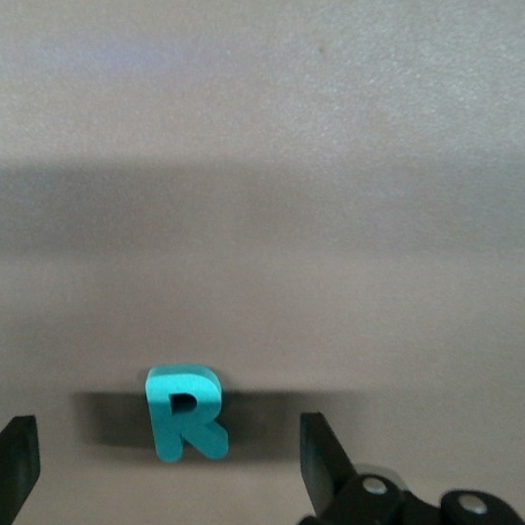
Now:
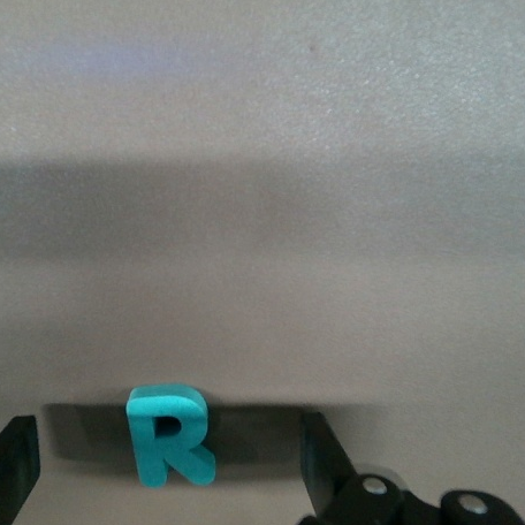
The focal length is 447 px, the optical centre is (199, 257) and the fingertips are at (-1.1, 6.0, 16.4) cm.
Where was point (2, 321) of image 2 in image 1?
[9, 314]
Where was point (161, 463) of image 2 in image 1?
[178, 437]
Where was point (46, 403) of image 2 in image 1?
[57, 390]
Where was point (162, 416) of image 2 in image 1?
[179, 393]
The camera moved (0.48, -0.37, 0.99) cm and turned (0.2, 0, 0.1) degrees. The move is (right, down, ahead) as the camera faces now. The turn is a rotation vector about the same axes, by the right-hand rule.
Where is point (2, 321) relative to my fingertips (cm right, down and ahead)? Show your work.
Match in image 1: (9, 314)
Lens distortion: small
Without the rotation = (9, 314) rotated by (-0.2, 0, -0.1) degrees = (9, 316)
Shift in x = 9 - 2 = 7 px, too small to triangulate
Estimated depth ≈ 14.5 cm
Right of the camera = (x - centre x) * depth / focal length = (2 - 199) * 14.5 / 447 = -6.4 cm
Down from the camera = (y - centre y) * depth / focal length = (321 - 257) * 14.5 / 447 = 2.1 cm
From the fingertips = (right, down, depth) - fingertips = (-6.4, 2.1, 14.5) - (-1.1, 6.0, 16.4) = (-5.3, -3.9, -1.9) cm
Would closing now pinch that exact spot? no
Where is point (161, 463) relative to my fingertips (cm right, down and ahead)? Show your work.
Match in image 1: (178, 437)
Lens distortion: small
Without the rotation = (178, 437) rotated by (-0.2, 0, -0.1) degrees = (178, 439)
Shift in y = 439 - 463 = -24 px
Pixels from centre = 439 - 257 = 182 px
Depth = (focal length * move down - pixels from centre * move ahead) / shift = (447 * (-0.37) - 182 * 0.99) / (-24) = (-165.39 - 180.18) / (-24) = -345.57 / (-24) = 14.4 cm
Right of the camera = (x - centre x) * depth / focal length = (161 - 199) * 14.4 / 447 = -1.2 cm
Down from the camera = (y - centre y) * depth / focal length = (463 - 257) * 14.4 / 447 = 6.6 cm
From the fingertips = (right, down, depth) - fingertips = (-1.2, 6.6, 14.4) - (-1.1, 6.0, 16.4) = (-0.1, 0.6, -2.0) cm
Would closing now pinch that exact spot? yes
